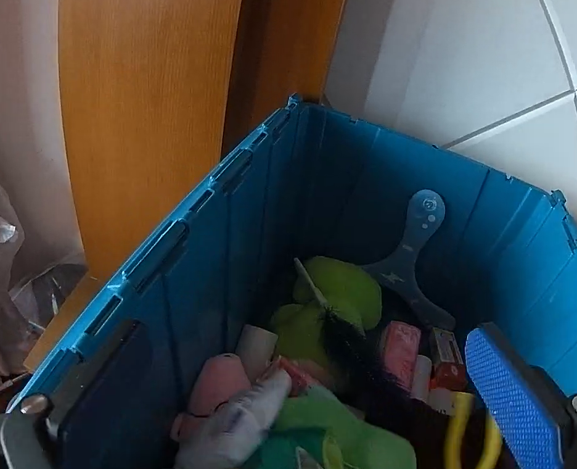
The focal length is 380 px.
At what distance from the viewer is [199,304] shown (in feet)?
0.99

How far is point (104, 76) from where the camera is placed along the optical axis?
48.2 cm

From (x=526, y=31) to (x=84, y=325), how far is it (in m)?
0.67

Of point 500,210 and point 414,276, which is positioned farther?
point 414,276

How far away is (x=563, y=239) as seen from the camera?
14.72 inches

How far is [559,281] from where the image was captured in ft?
1.17

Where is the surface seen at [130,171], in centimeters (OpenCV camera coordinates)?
(-26.1, -10.0, 58.1)

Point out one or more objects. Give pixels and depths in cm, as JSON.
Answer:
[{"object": "white packet", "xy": [240, 421], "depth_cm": 26.6}]

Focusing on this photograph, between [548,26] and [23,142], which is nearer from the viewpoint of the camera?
[548,26]

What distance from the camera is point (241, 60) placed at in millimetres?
464

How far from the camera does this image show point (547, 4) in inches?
16.18

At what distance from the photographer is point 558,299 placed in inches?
13.76

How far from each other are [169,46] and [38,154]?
60.1 cm

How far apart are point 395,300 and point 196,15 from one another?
510 mm

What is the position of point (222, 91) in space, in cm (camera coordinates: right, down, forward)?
(-8.8, -18.7, 47.0)

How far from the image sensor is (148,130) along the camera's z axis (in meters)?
0.53

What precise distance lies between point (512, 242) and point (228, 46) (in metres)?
0.48

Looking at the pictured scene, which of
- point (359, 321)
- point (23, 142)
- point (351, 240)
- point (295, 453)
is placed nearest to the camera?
point (295, 453)
